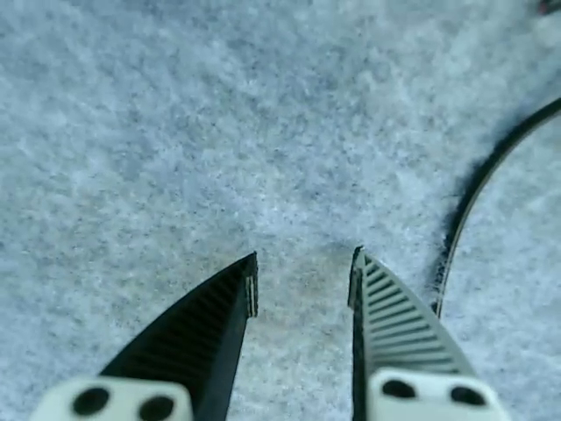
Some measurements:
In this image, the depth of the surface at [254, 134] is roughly 10.5 centimeters.
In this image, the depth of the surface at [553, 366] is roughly 15.0 centimeters.
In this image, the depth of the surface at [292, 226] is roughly 12.1 centimeters.
